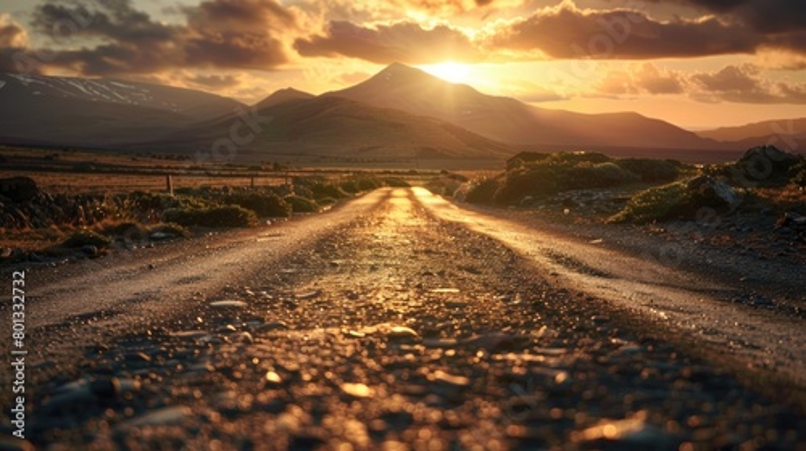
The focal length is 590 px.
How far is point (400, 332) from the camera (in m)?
4.891
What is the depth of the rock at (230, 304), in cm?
633.8
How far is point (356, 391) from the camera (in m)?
3.512
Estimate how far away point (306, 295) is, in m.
6.957
